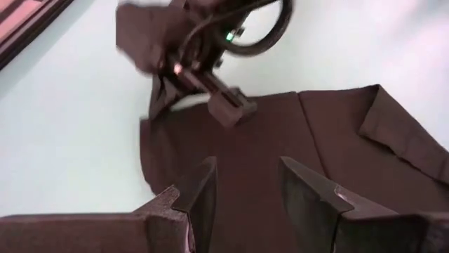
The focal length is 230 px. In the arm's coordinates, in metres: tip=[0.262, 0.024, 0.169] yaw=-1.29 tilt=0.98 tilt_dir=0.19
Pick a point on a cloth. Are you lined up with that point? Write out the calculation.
Cloth: at (266, 140)
Where the gripper would land, going straight down: (217, 236)
Offset right in the picture ≈ 0.063 m
Offset up in the picture ≈ 0.118 m
Picture right, in the arm's axes = (cos(yaw), sin(yaw)) = (cos(-1.29), sin(-1.29)) = (0.277, -0.961)
Picture up, in the arm's axes = (-sin(yaw), cos(yaw)) = (0.961, 0.277)
Move = offset right × picture right + offset up × picture up = 0.063 × (0.277, -0.961) + 0.118 × (0.961, 0.277) = (0.131, -0.028) m
Target = tip + move = (0.262, 0.024) + (0.131, -0.028) = (0.393, -0.004) m
Length of the move = √(0.131² + (-0.028)²) = 0.134 m
Lined up (within 0.02 m)? 0.134 ≥ 0.02, so no
